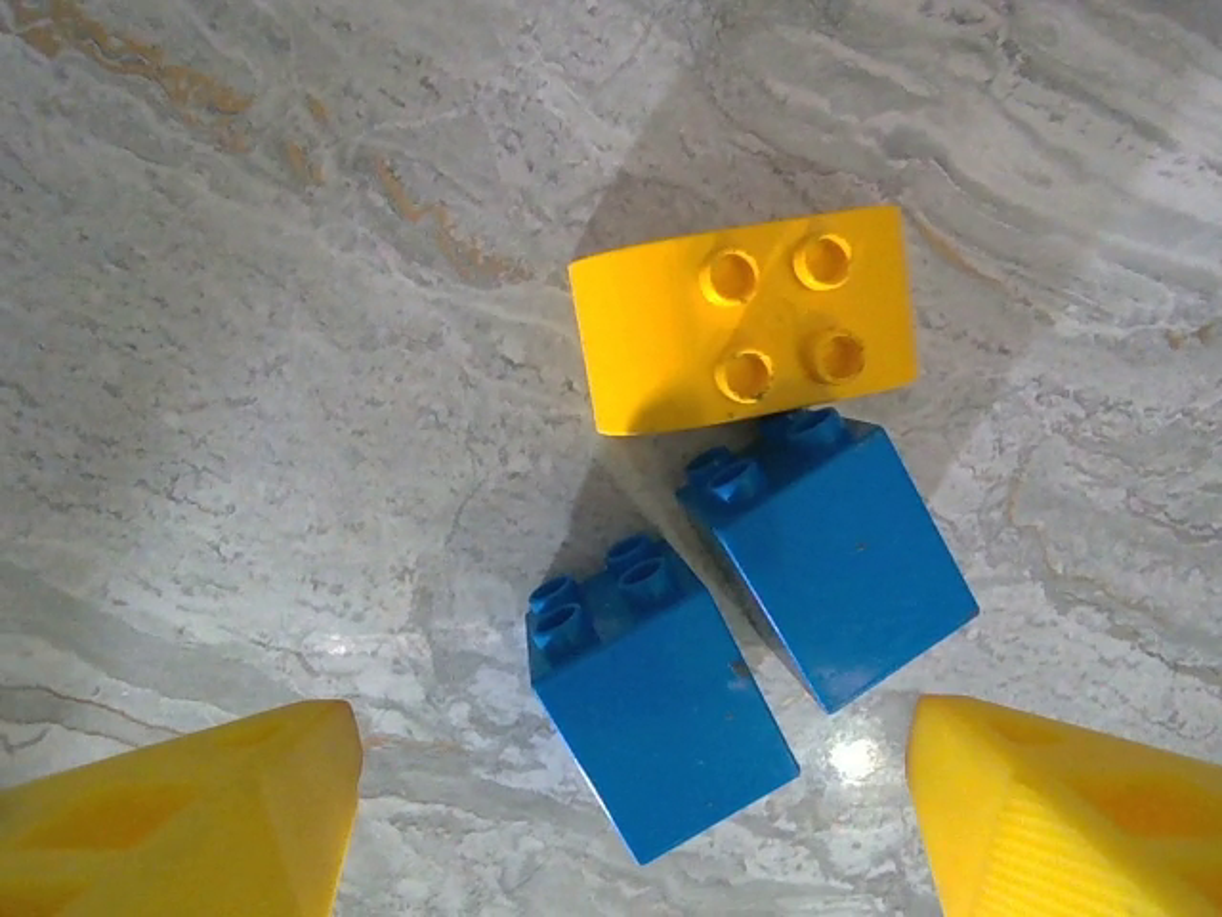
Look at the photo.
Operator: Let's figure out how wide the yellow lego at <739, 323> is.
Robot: 3.0 centimeters
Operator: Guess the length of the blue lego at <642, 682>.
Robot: 4.7 centimeters
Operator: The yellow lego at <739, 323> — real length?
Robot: 5.6 centimeters
